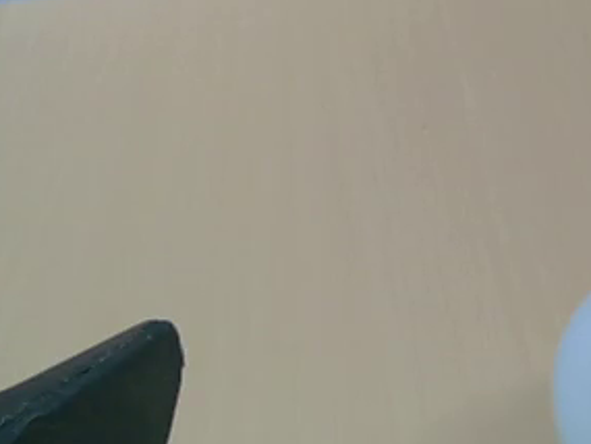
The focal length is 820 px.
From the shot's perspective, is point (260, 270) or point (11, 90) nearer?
point (260, 270)

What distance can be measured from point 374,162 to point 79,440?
0.861ft

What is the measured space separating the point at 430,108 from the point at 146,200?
0.135 m

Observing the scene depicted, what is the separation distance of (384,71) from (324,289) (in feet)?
0.474

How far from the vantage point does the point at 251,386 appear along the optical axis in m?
0.290

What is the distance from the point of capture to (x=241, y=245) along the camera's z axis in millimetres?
341

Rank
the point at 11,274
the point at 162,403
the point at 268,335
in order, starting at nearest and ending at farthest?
the point at 162,403 → the point at 268,335 → the point at 11,274

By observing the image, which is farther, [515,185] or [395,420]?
[515,185]

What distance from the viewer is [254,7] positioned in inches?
18.99

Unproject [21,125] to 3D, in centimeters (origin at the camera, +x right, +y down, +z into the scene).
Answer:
(-13.3, -4.8, 43.4)

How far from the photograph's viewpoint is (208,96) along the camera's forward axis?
0.424 metres

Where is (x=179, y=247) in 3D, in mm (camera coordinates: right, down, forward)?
(-46, 11, 348)

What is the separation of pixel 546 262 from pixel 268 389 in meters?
0.113

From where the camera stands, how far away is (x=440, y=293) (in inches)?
11.92

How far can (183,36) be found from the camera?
0.471 metres

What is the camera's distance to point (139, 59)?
0.462 metres

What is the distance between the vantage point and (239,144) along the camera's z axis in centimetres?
39.0

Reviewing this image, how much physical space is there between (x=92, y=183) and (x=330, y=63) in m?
0.132

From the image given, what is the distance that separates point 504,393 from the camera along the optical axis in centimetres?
26.7

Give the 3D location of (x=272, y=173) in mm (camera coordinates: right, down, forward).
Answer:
(-9, -22, 371)

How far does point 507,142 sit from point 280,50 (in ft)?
0.471

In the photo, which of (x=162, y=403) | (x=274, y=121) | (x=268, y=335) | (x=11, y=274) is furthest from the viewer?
(x=274, y=121)

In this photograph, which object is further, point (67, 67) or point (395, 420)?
point (67, 67)
